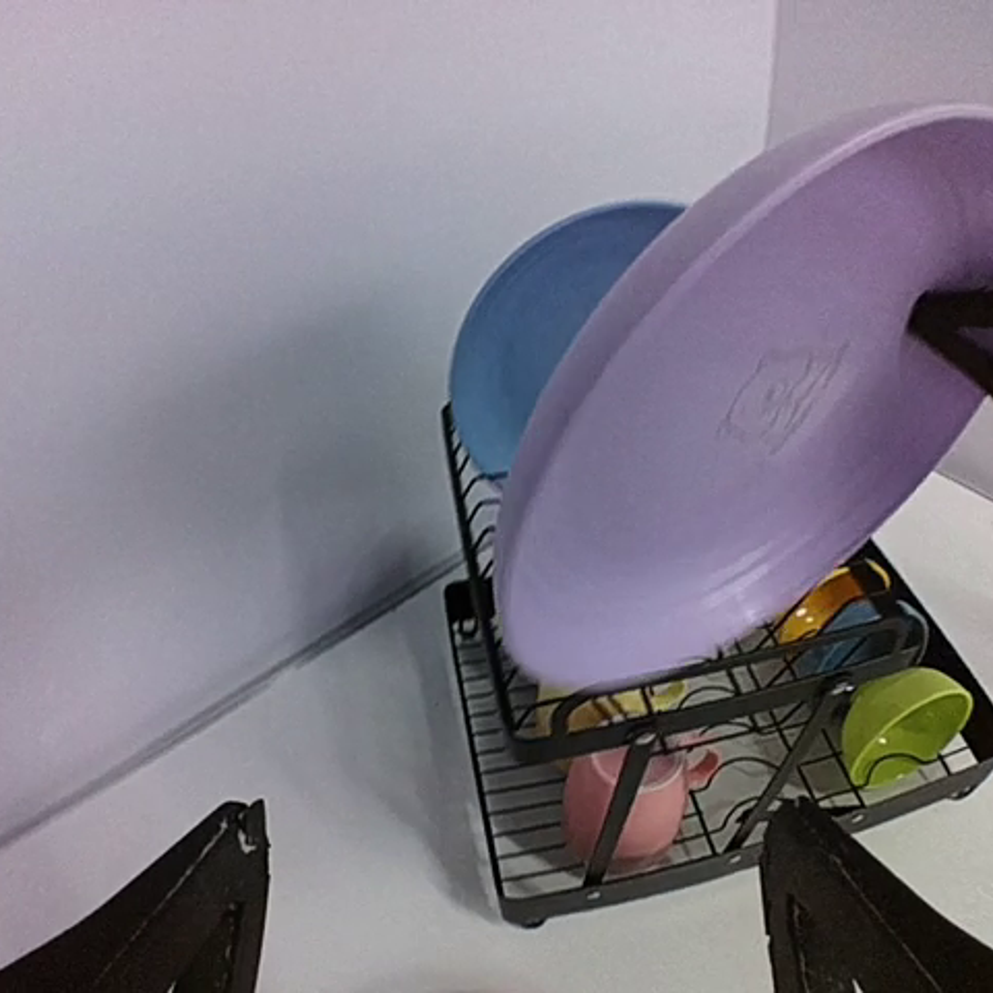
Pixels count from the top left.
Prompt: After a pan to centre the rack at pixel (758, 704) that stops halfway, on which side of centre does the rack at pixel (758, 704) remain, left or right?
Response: right

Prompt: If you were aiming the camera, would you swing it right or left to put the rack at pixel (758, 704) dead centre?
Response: right

